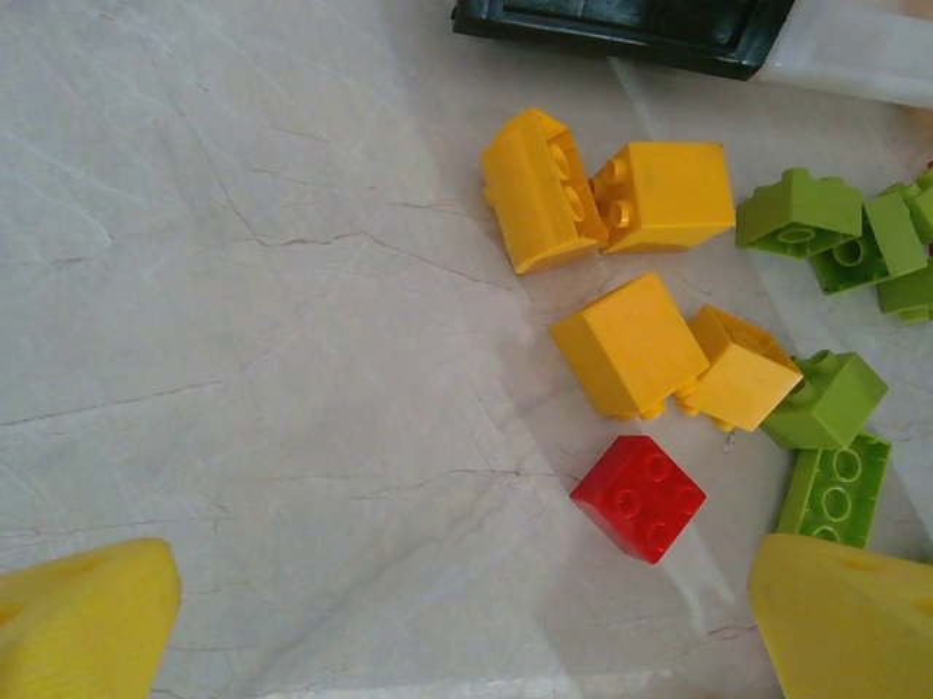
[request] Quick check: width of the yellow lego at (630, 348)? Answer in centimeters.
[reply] Roughly 4.1 centimeters.
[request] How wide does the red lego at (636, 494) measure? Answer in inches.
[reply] Somewhere near 1.4 inches.
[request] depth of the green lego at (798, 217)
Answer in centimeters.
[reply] The depth is 20.9 centimeters.
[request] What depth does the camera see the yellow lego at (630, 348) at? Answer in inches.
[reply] About 7.4 inches from the camera.
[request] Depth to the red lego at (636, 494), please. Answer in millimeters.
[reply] Depth: 190 millimeters.
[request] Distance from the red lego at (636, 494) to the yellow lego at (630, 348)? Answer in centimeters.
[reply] roughly 4.9 centimeters
